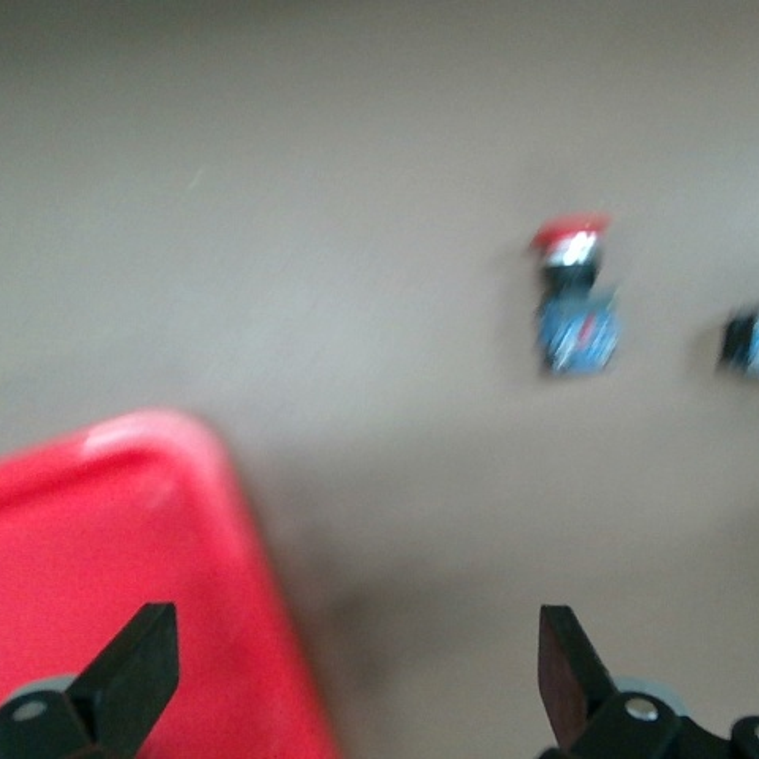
By how much should the gripper move forward to bring its tips level with the red tray near (26, 557)?
12.6 cm

Compared with the jaws, is the red tray near (26, 557) on the left or the right?
Left

